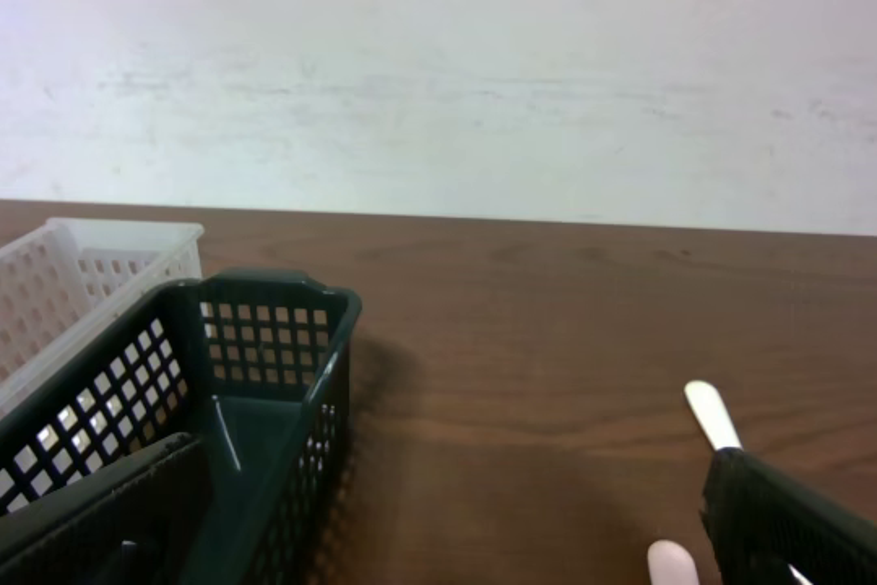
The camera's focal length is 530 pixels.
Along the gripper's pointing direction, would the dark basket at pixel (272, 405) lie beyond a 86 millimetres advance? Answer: yes
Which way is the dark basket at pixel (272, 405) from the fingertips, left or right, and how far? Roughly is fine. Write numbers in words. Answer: left: one hundred twenty-one millimetres
